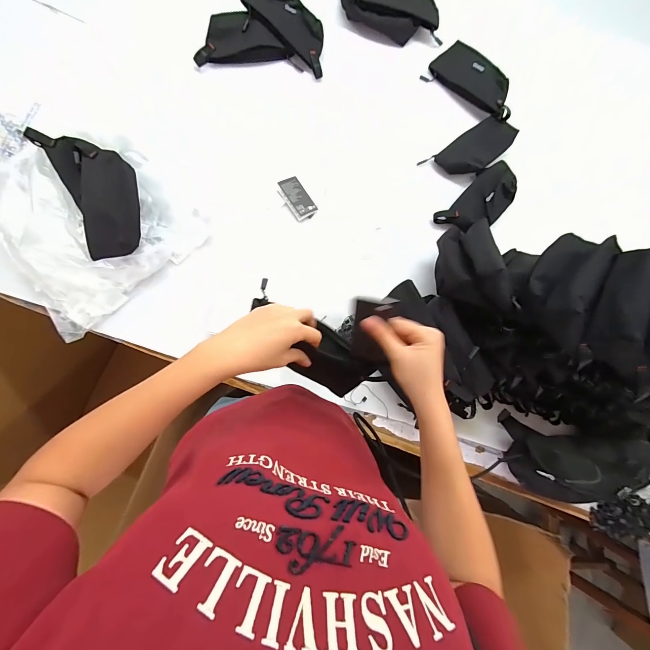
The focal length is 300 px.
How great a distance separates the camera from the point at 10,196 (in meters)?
0.564

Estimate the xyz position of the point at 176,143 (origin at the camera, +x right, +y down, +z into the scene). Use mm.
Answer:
(-309, -377, 624)

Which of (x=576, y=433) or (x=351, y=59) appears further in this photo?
(x=351, y=59)

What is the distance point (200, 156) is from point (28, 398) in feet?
3.137

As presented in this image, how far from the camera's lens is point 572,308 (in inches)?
15.83

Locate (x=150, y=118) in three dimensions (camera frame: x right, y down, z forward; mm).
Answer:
(-364, -432, 629)

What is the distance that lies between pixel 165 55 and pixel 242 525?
3.055 feet

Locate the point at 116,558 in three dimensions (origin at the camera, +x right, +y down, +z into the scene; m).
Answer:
(-0.123, 0.138, 0.178)

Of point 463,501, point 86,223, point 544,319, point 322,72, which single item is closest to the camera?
point 463,501

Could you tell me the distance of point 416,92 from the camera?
0.710m

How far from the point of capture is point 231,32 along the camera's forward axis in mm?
663

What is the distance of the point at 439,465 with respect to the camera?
34.3 cm

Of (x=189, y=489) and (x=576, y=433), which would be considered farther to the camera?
(x=576, y=433)

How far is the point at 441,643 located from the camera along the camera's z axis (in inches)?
7.18

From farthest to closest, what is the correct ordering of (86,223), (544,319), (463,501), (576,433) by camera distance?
(576,433)
(86,223)
(544,319)
(463,501)

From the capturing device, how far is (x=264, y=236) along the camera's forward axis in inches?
25.18

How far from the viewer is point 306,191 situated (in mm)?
653

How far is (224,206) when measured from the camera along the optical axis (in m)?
0.625

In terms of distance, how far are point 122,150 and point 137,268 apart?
237 mm

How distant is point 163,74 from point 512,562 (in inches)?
60.85

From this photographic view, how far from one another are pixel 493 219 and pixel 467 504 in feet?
1.908

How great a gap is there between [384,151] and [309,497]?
0.718 m

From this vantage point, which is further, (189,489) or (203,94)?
(203,94)
